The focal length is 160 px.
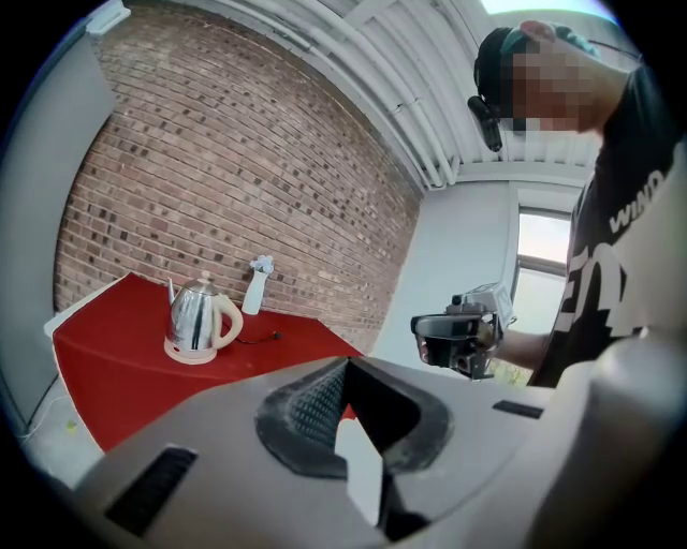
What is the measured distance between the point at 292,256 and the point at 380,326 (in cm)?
132.4

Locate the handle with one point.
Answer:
(228, 321)

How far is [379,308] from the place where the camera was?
68.35 inches

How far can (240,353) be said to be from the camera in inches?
18.03

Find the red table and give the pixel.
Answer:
(119, 375)

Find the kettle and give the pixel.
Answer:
(199, 314)

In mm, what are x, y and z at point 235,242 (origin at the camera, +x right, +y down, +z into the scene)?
(-602, -171, 793)

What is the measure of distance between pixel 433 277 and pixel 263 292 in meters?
1.61

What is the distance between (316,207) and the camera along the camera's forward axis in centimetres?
106.1

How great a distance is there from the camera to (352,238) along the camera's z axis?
131.7 cm

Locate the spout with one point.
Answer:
[172,292]

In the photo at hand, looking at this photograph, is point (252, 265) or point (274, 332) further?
point (252, 265)

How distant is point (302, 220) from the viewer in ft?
3.34

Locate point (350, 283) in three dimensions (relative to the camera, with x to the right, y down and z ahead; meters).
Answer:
(0.054, 0.087, 1.398)

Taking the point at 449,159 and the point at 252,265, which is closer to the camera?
the point at 252,265

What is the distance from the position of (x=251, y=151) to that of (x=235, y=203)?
1.054 feet

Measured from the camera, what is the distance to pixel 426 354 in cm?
22.8

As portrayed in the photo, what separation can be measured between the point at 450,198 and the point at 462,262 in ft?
2.78

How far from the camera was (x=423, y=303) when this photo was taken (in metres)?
1.61

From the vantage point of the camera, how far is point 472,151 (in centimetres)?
130.2

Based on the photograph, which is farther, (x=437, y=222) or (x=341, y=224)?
(x=437, y=222)
